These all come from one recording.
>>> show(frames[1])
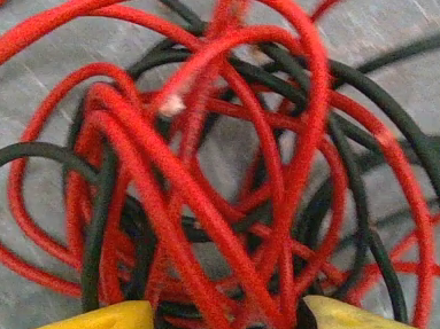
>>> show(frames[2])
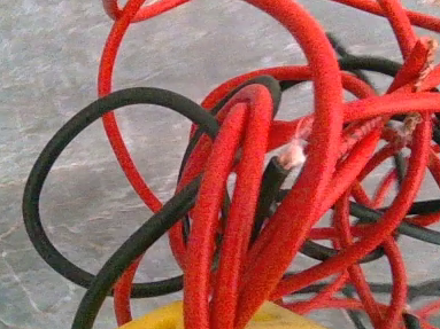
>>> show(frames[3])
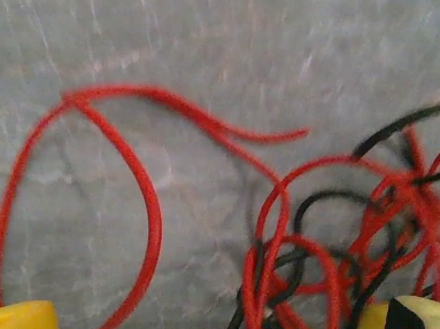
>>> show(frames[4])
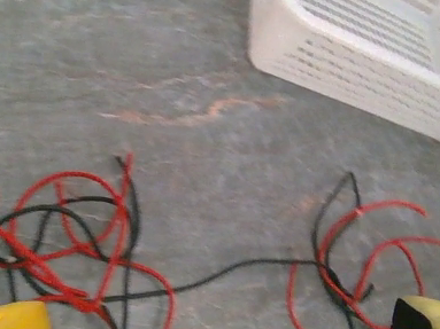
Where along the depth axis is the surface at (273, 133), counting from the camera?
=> 40.6 centimetres
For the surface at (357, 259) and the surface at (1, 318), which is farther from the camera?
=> the surface at (357, 259)
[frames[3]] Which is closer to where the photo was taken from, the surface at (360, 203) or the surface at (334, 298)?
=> the surface at (334, 298)
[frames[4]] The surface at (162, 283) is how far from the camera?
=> 30.3 centimetres
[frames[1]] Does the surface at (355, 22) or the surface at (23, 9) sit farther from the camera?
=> the surface at (355, 22)
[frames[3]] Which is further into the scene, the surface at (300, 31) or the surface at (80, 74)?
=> the surface at (300, 31)
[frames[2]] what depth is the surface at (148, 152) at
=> 17.8 centimetres
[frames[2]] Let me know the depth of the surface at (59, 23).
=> 16.7 centimetres
